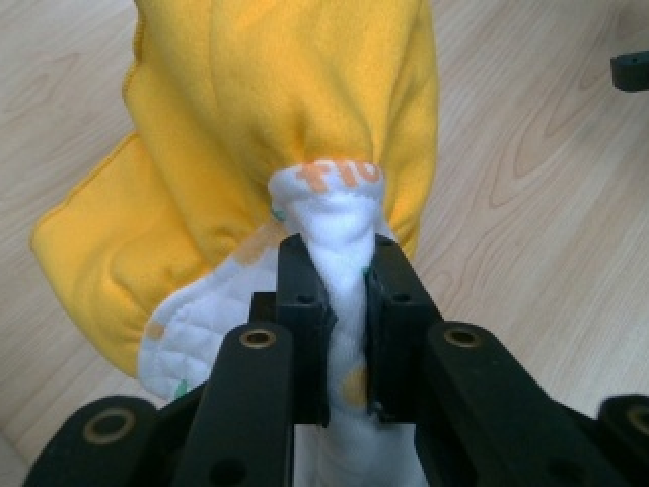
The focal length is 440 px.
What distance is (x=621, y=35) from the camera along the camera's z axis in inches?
13.10

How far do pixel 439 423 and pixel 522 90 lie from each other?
29.4 cm

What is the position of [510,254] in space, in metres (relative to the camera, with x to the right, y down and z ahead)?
(0.108, 0.007, 0.267)

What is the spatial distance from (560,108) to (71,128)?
31.9 centimetres

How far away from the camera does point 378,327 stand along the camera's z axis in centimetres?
8.0

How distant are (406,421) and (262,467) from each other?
0.040m

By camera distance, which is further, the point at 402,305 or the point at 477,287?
the point at 477,287

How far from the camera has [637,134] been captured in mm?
305

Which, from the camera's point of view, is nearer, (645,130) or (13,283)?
(13,283)

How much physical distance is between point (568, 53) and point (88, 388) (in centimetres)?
37.5

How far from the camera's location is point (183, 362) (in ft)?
0.467

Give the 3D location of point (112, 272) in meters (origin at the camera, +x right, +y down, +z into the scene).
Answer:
(-0.078, 0.011, 0.156)

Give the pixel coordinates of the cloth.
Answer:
(266,122)

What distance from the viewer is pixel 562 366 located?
0.248m

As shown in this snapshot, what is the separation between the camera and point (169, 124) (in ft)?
0.447

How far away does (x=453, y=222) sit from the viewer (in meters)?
0.270

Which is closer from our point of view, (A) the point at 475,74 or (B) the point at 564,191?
(B) the point at 564,191

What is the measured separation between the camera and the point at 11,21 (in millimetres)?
285
